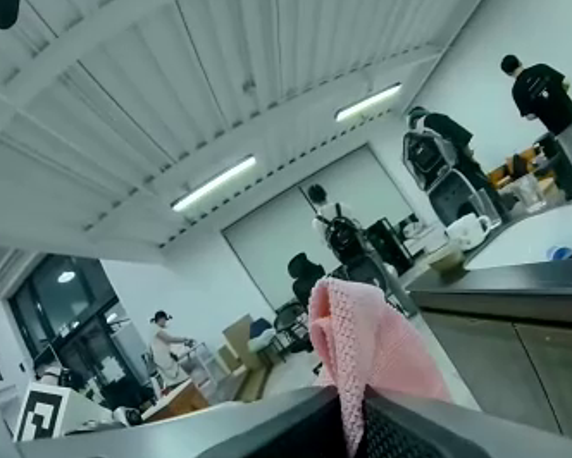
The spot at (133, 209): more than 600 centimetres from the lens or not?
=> no
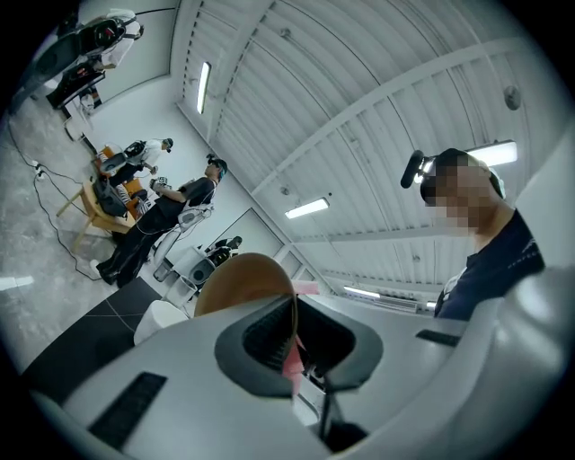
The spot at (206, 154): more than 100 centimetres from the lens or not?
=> yes
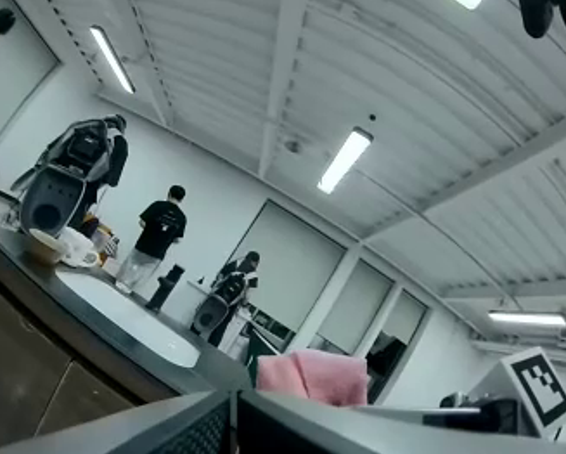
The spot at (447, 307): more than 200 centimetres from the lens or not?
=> yes
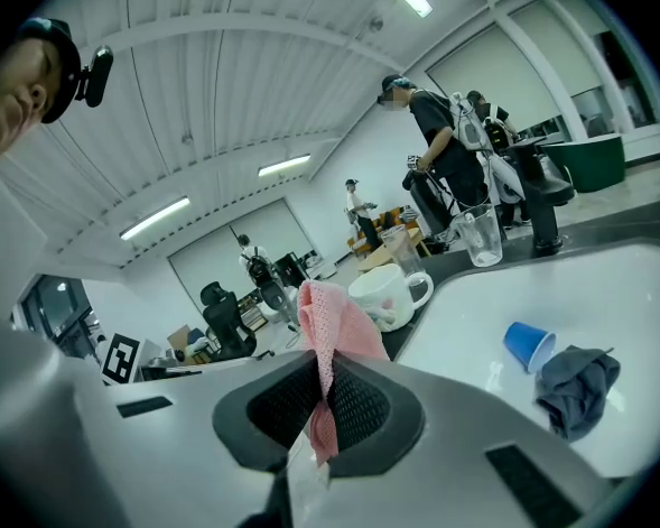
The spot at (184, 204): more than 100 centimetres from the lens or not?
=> yes
